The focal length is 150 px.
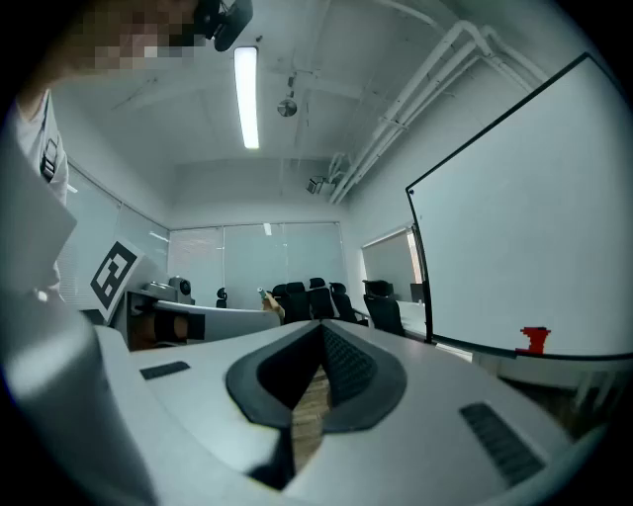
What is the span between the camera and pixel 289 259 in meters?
2.628

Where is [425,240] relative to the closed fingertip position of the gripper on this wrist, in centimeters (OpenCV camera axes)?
(57.8, -10.1, 59.2)

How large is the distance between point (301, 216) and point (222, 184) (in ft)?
5.840

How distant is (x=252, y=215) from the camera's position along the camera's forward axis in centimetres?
262.1

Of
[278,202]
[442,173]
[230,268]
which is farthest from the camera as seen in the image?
[278,202]

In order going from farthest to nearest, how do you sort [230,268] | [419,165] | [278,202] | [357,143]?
[278,202] > [230,268] > [357,143] > [419,165]

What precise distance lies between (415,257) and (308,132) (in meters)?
2.483

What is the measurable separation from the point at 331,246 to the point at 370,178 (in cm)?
140.9

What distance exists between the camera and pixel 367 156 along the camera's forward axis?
1.840 metres

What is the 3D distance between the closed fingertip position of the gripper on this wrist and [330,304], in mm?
2544

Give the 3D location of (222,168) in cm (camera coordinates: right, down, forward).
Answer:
(-206.4, -173.2, 262.3)

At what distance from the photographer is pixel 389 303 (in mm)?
1045

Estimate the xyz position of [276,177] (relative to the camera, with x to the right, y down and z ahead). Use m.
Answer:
(-0.883, -1.505, 2.864)

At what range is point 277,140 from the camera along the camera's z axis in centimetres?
218.0

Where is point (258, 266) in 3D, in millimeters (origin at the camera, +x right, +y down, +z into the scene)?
(-1046, 291, 2476)

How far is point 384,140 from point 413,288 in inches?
70.75

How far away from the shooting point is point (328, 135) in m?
2.118

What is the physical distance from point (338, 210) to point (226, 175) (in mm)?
2493

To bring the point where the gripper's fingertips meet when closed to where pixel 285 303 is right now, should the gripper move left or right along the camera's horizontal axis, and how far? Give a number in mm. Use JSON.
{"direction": "left", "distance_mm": 445}

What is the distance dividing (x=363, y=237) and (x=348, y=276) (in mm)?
790

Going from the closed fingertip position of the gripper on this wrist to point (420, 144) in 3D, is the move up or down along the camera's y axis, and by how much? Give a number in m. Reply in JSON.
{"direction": "up", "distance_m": 1.220}

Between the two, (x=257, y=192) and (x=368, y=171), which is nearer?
(x=368, y=171)

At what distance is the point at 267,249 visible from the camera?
8.433 feet

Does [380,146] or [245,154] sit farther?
[245,154]

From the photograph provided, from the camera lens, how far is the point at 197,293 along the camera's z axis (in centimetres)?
211.8

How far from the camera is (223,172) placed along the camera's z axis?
2615mm

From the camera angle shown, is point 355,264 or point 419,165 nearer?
point 419,165
